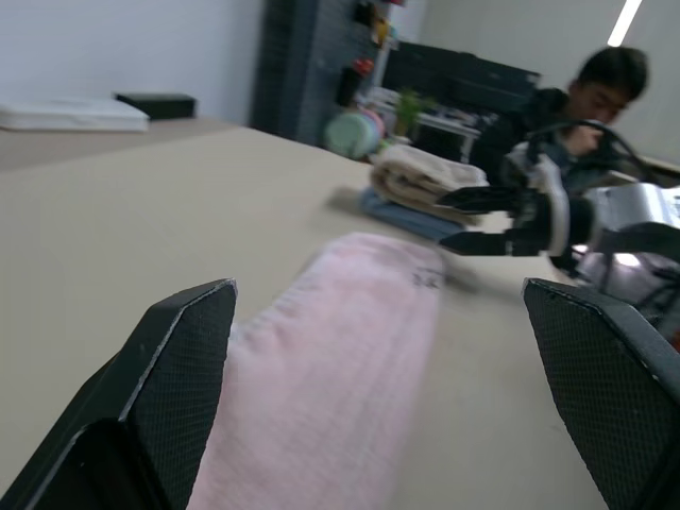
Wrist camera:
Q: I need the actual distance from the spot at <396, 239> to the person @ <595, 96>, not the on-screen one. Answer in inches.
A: 40.9
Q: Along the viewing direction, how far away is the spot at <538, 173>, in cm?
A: 39.4
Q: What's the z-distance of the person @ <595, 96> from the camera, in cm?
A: 116.3
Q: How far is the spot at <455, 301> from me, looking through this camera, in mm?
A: 384
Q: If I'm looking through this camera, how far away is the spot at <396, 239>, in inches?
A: 18.9
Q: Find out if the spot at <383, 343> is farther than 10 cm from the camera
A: Yep.
